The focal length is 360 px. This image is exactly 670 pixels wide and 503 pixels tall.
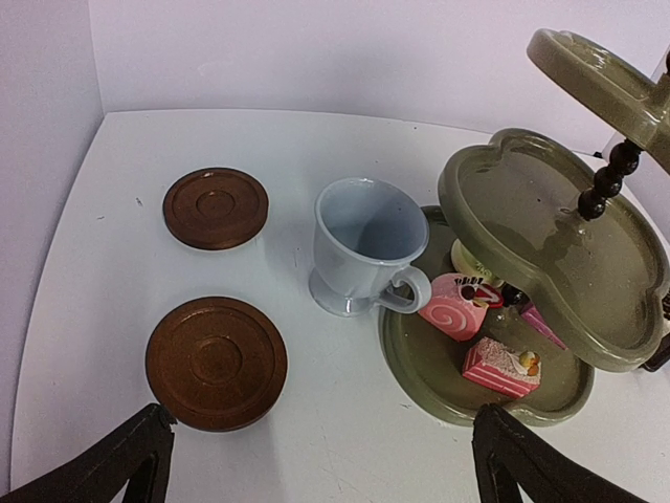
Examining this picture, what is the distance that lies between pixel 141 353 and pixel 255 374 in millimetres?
95

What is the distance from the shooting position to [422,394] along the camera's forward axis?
264 millimetres

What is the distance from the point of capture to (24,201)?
0.799ft

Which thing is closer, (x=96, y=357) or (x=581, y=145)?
(x=96, y=357)

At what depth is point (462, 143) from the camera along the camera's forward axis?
556 millimetres

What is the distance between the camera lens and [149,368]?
0.760ft

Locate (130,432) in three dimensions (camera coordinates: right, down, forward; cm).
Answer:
(-4.9, 4.7, 7.1)

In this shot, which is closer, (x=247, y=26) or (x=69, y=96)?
(x=69, y=96)

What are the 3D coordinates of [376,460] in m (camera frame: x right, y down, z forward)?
(0.039, 0.162, 0.231)

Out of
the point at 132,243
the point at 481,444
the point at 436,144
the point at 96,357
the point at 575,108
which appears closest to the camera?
the point at 481,444

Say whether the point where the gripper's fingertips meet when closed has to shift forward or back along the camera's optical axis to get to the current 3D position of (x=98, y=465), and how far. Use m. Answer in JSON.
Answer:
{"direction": "back", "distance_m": 0.037}

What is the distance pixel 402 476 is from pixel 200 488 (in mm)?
148

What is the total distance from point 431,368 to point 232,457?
0.18 meters

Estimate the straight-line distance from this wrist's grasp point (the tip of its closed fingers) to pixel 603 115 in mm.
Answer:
174

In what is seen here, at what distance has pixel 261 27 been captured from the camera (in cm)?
41.8

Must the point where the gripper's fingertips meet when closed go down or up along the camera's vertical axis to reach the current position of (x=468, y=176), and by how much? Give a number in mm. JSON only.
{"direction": "up", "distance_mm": 104}

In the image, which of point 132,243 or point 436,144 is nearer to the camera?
point 132,243

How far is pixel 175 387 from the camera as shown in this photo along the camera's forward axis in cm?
23.0

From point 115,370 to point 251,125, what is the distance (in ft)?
1.18

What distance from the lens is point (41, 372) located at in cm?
21.3

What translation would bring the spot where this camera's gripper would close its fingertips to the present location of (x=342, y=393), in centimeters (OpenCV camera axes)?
(1.4, 6.4, 17.0)

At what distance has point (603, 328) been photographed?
18.1 cm

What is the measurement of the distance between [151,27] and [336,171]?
32.6 cm

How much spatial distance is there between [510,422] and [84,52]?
54.1 cm

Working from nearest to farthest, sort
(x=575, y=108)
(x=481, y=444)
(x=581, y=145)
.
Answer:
(x=481, y=444) → (x=575, y=108) → (x=581, y=145)

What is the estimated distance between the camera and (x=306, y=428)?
0.786 ft

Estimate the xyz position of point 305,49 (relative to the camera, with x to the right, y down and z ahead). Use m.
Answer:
(-0.028, -0.277, 0.455)
